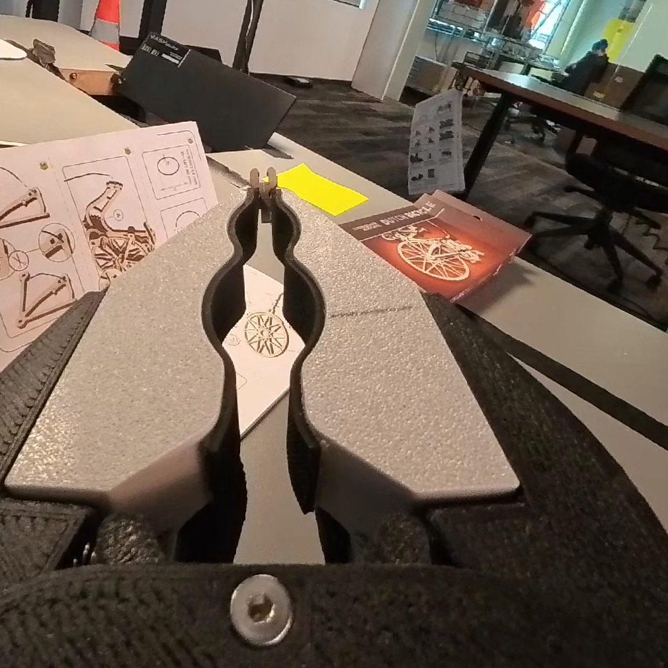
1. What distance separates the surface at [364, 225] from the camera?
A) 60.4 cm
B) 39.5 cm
B
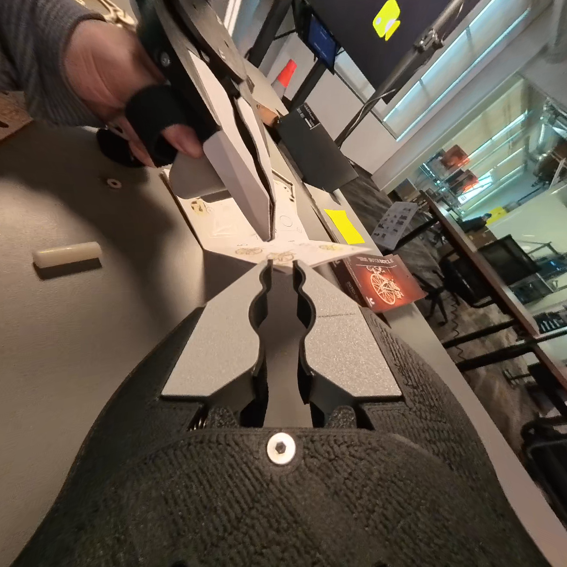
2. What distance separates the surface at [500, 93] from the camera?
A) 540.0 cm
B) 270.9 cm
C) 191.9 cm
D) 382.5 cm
D
